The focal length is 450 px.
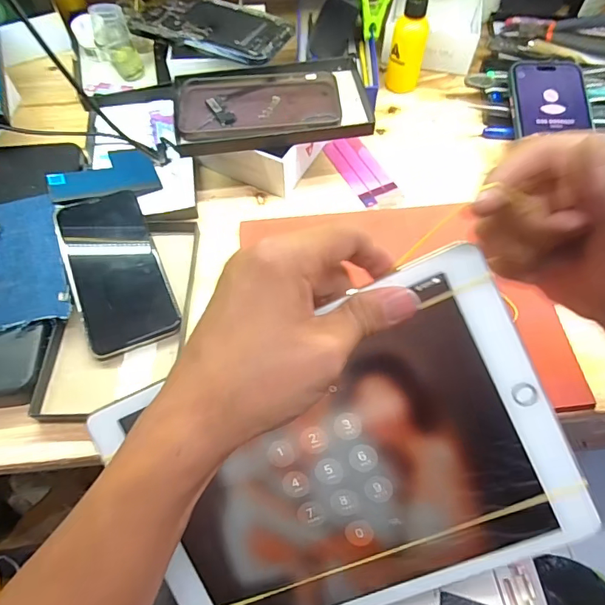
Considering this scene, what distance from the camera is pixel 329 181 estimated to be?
440 mm

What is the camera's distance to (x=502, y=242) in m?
0.243

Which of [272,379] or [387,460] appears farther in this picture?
[387,460]

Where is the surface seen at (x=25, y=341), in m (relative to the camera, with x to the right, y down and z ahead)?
(-0.203, 0.029, 0.332)

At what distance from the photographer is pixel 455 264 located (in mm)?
227

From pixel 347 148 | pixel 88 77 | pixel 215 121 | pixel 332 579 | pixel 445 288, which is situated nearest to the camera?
pixel 445 288

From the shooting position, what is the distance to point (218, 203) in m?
0.423

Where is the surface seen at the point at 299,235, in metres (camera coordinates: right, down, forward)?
(-0.002, -0.030, 0.204)

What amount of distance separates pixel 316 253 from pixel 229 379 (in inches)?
2.70

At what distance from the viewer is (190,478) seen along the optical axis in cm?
18.1

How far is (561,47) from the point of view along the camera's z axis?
510mm

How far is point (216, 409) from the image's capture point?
18.2 centimetres

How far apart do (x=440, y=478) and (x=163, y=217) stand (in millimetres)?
297

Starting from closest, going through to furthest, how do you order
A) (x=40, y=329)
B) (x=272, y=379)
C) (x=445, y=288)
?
(x=272, y=379), (x=445, y=288), (x=40, y=329)

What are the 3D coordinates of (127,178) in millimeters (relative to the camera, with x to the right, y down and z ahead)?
(-162, -115, 418)

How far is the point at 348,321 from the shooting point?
0.213 m

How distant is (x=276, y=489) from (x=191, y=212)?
0.832ft

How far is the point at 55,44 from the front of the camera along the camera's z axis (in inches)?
19.98

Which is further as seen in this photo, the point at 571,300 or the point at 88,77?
the point at 88,77

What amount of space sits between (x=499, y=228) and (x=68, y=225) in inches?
12.88

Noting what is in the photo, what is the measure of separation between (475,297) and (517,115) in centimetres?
30.7

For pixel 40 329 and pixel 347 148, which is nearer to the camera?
pixel 40 329

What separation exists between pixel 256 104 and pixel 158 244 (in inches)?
6.31
